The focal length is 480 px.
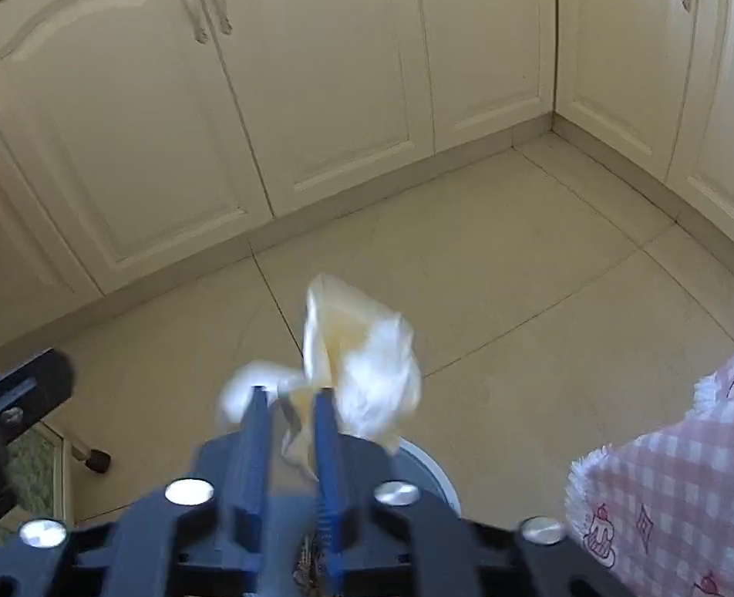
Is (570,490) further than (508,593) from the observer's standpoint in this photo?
Yes

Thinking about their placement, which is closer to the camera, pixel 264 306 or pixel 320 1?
pixel 320 1

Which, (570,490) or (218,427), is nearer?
(570,490)

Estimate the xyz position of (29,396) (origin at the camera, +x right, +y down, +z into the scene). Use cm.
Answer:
(-9.8, 3.0, 11.3)

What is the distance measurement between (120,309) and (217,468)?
1089 mm

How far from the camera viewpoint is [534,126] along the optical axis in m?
1.269

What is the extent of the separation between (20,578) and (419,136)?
1146 mm

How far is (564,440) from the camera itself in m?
0.736

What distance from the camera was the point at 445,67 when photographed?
3.253 feet

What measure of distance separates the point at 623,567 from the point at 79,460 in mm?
857

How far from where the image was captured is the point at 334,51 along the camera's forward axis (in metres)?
0.850

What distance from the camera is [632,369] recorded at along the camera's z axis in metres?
0.800

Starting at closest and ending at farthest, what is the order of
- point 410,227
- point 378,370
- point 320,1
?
point 378,370
point 320,1
point 410,227

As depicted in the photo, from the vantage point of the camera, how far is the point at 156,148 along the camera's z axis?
811 mm

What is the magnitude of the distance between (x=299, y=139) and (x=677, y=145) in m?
0.881

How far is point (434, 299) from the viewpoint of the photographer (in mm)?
968

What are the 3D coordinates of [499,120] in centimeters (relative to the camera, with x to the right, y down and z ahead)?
(36.7, -46.5, 118.2)

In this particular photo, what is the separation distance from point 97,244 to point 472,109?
935 mm

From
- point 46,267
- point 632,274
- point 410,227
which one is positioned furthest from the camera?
point 410,227

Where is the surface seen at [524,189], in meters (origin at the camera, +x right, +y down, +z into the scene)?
(0.413, -0.274, 1.163)

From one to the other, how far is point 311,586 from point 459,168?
1048 mm

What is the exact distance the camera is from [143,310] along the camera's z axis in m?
1.040

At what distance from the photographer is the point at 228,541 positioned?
0.228 ft
